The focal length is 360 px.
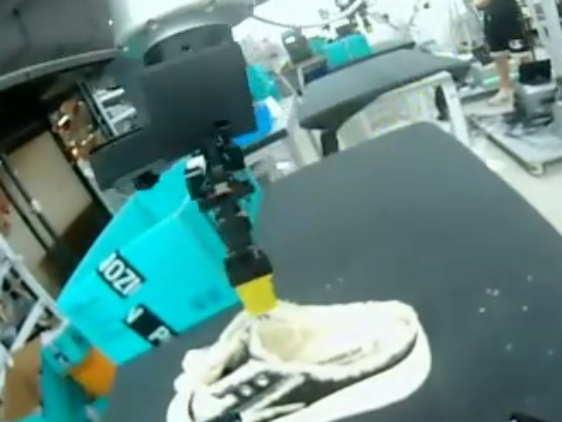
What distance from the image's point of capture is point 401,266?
0.386 metres

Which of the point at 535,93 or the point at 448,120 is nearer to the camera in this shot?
the point at 448,120

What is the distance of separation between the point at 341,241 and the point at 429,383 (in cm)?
26.5

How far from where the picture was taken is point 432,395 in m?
0.237

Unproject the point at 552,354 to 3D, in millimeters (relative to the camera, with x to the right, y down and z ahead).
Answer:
(206, 103, 205)

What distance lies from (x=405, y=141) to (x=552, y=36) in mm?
1676

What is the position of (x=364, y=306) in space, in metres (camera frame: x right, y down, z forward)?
(0.070, 0.080, 0.293)

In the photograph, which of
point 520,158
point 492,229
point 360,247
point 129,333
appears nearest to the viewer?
point 492,229

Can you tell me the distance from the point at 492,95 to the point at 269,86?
1963 millimetres

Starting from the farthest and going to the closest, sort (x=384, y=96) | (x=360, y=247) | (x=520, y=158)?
(x=520, y=158) → (x=384, y=96) → (x=360, y=247)

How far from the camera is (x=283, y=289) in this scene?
0.466 metres

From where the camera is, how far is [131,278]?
470 millimetres

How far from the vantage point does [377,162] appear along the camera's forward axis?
664mm

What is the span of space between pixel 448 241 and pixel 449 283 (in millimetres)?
71

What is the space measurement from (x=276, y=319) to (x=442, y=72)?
126.5cm

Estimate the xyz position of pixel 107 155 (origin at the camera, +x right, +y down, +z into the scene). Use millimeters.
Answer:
(-111, -40, 210)

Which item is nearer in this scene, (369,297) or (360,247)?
(369,297)

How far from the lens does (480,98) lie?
2.698 metres

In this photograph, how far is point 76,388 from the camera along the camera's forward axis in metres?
1.460

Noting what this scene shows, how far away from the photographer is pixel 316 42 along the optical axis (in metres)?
4.834

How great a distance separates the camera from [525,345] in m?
0.225

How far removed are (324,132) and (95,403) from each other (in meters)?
1.666

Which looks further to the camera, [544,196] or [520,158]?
[520,158]
